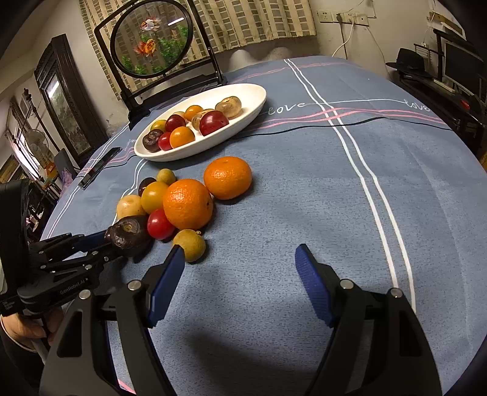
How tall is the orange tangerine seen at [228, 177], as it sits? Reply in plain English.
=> It stands 3.1 centimetres high.
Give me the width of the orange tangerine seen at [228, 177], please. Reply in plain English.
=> 4.1 centimetres wide.
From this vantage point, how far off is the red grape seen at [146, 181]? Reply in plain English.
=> Approximately 21.6 centimetres.
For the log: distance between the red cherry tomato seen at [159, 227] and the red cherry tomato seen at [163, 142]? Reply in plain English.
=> Estimated: 16.4 centimetres.
